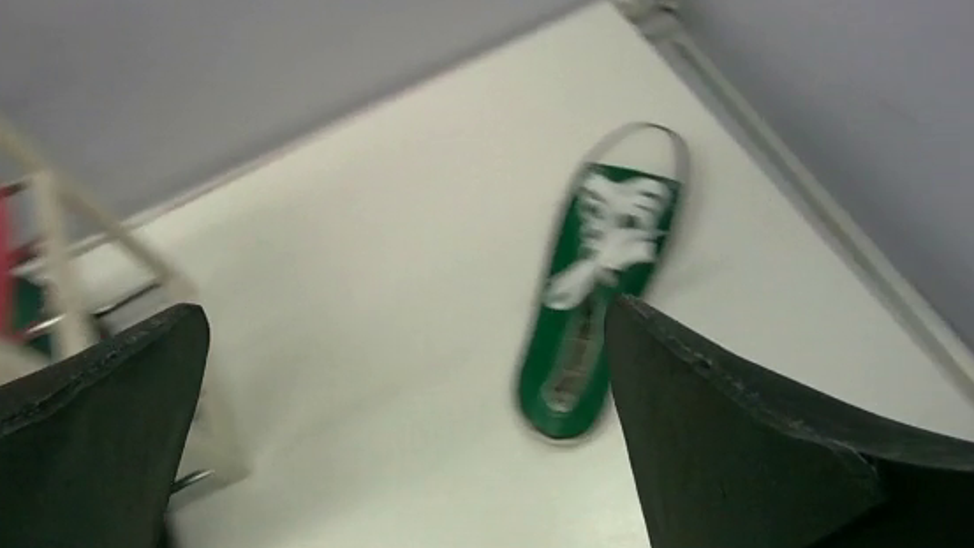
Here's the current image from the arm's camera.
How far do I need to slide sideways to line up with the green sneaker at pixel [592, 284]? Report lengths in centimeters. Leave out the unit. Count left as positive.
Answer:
-11.2
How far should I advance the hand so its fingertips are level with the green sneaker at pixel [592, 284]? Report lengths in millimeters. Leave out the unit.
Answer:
177
